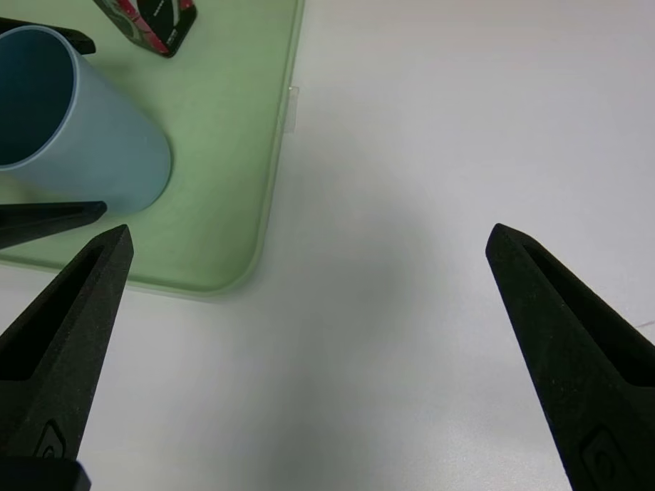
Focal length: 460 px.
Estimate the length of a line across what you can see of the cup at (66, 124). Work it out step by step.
Actual size ≈ 6.4 cm
Endpoints: (43, 188), (89, 63)
Apparent size = sqrt((89 - 43)^2 + (188 - 63)^2) = 133 px
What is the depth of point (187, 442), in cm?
27.5
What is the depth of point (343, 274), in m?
0.266
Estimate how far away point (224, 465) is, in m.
0.267
